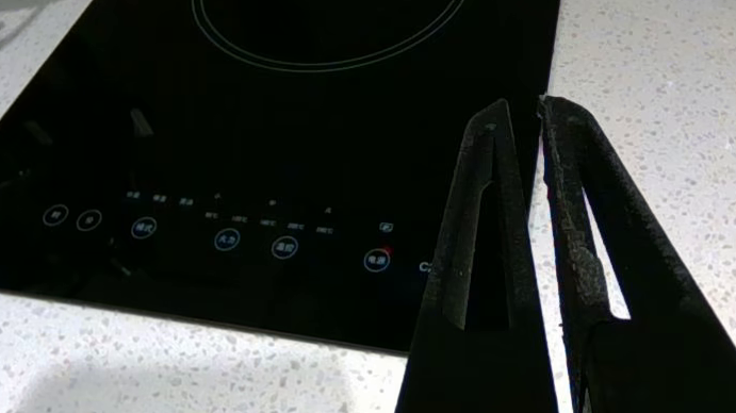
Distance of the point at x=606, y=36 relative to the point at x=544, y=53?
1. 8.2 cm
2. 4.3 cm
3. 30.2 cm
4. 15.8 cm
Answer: 2. 4.3 cm
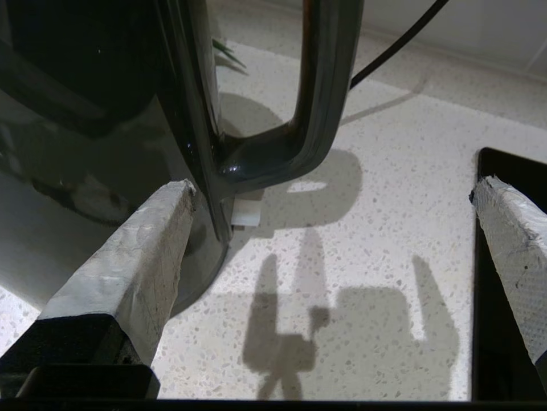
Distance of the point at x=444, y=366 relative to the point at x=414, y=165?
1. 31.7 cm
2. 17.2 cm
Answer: 2. 17.2 cm
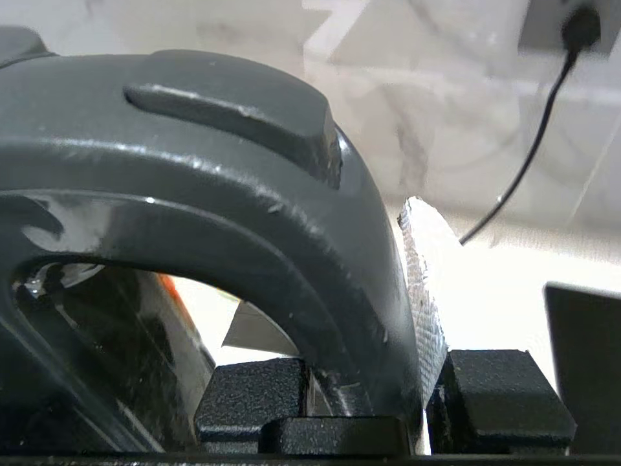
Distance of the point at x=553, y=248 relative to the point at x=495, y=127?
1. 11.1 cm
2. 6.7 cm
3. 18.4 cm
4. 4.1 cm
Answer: 3. 18.4 cm
